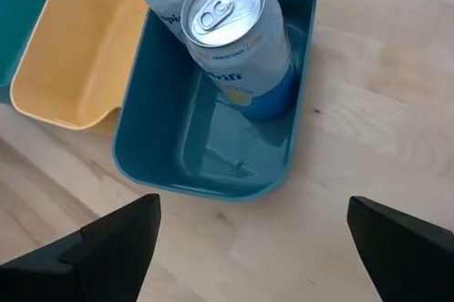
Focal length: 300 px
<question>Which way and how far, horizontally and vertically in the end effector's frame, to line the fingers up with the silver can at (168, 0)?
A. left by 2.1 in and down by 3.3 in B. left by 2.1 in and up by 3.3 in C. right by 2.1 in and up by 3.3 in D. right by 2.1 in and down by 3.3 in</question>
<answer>B.</answer>
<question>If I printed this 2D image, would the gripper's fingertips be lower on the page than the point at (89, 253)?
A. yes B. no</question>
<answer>B.</answer>
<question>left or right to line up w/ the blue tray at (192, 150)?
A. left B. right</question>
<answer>A.</answer>
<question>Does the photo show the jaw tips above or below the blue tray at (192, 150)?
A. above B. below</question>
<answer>B.</answer>
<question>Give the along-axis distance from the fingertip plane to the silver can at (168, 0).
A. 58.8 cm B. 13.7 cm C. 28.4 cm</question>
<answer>B.</answer>
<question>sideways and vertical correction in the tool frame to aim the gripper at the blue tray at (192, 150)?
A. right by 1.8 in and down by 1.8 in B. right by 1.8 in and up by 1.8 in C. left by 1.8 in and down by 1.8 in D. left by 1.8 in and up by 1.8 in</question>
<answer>C.</answer>
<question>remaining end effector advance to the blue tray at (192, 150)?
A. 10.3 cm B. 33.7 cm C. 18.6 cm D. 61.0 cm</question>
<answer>C.</answer>
